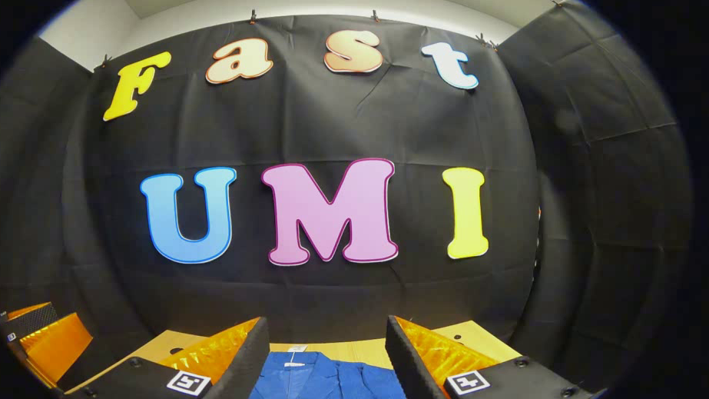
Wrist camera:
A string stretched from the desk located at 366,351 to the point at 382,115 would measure 81.9 cm.
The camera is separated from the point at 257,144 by 68.6 cm.
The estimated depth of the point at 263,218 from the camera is 67.8 cm.
